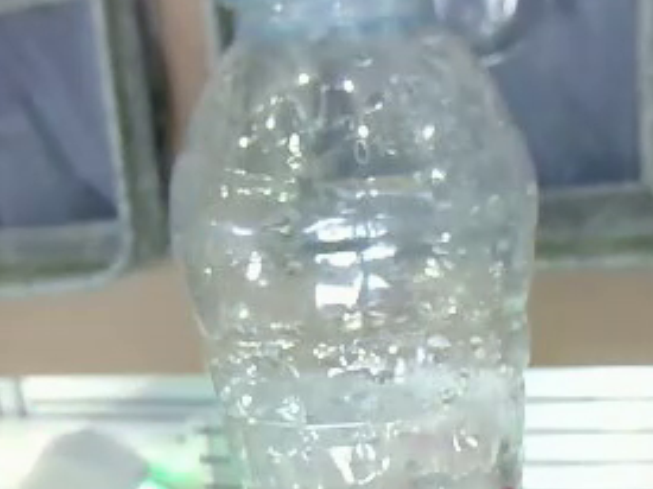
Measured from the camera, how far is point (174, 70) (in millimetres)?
582

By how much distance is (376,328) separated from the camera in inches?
3.77

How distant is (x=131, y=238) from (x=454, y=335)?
449 mm

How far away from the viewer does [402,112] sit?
0.10m

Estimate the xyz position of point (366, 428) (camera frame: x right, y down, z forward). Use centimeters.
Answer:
(0.4, 2.1, 9.6)

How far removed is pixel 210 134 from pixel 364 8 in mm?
24

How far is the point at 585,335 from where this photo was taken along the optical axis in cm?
55.7

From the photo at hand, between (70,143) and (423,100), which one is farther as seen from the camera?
(70,143)

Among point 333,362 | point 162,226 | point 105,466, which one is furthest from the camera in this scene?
point 105,466

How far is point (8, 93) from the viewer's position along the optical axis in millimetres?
606

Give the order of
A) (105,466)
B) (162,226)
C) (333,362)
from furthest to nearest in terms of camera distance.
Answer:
(105,466) → (162,226) → (333,362)

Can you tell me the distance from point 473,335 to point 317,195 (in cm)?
2.4

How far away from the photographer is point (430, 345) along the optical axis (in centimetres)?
9.6

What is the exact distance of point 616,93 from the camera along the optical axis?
516 mm

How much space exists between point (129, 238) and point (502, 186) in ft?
1.46

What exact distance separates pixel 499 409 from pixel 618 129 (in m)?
0.46

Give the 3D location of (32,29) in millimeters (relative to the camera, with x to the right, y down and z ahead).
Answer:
(-210, -158, 590)

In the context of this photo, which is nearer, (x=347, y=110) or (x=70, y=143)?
(x=347, y=110)

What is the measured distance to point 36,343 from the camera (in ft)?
2.13

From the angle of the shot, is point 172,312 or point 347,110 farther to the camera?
point 172,312

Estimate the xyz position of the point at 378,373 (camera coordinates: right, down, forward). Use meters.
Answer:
(0.006, 0.014, 0.096)

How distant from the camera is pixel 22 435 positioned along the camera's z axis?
0.83m

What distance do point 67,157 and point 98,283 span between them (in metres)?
0.12
